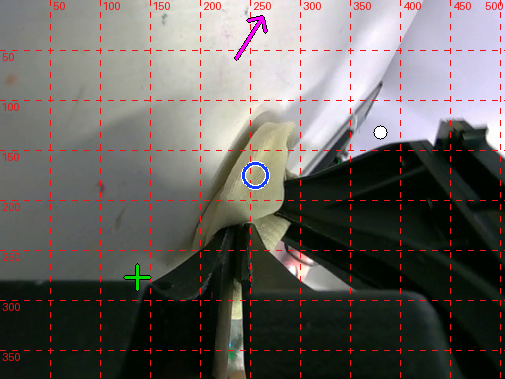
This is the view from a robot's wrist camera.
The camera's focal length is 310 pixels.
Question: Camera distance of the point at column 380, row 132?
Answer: 24.6 in

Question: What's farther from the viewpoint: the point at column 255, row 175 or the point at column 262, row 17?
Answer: the point at column 255, row 175

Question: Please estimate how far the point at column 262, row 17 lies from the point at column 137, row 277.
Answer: 3.6 in

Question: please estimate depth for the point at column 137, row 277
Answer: 4.2 in

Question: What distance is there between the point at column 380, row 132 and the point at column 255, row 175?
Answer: 22.5 in

